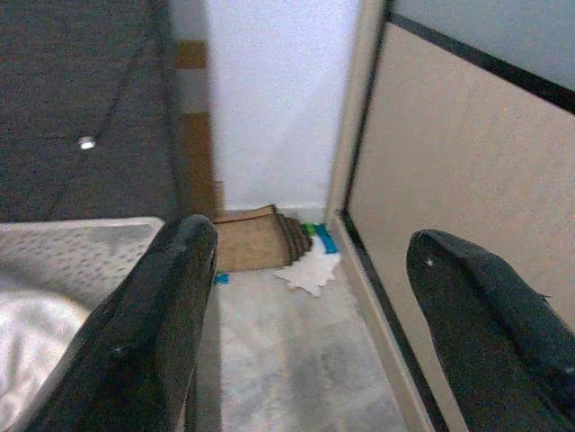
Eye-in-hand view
Estimate the distance between the camera and the point at (166, 184). No need to be exact. Answer in a sentence.
The point at (166, 184) sits 70cm from the camera.
From the camera's point of view, which is nearer: the point at (553, 185) or the point at (291, 267)? Answer in a sentence.
Comparing the point at (553, 185) and the point at (291, 267), the smaller distance from the camera belongs to the point at (553, 185).
Tell me how far into the scene the point at (97, 148) sits, measured from the camera. No need to be exact. Answer in a sentence.
In this image, the depth of the point at (97, 148) is roughly 64cm.
How far does the point at (354, 358) lie from the point of view of this shot? No need to be exact. Answer in a sentence.
Along the camera's viewing axis, the point at (354, 358) is 88cm out.
What's the depth of the point at (349, 106) in this frame? No need to be exact. Answer in a sentence.
From where the picture was taken, the point at (349, 106) is about 101cm away.
Please report the distance between the lens and the point at (92, 95). No need to be exact. Answer in a sentence.
The point at (92, 95) has a depth from the camera of 59cm.
Tell me how far it is between the point at (97, 148) and the point at (349, 106). No need to be exact. Answer in a sentence.
The actual distance between the point at (97, 148) and the point at (349, 106) is close to 65cm.
Using depth, how far is the point at (92, 95) from the point at (354, 358)? No need to be exact. Answer in a sentence.
distance from the point at (92, 95) to the point at (354, 358) is roughly 77cm
